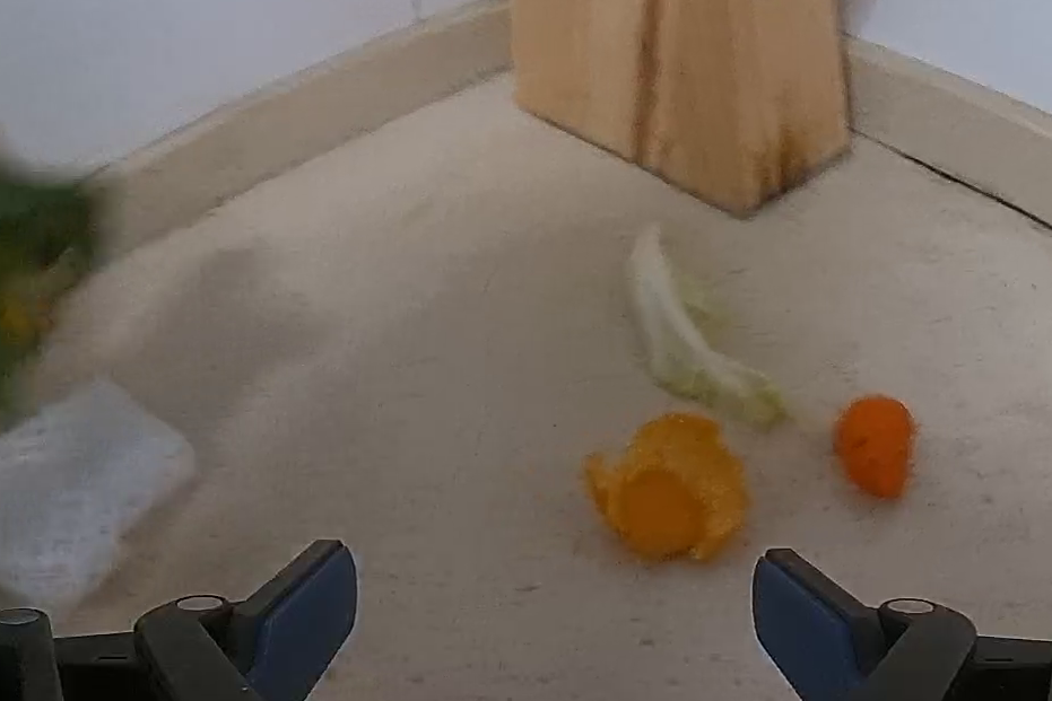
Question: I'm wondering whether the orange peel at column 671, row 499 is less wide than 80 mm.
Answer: yes

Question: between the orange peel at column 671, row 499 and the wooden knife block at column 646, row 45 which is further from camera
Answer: the wooden knife block

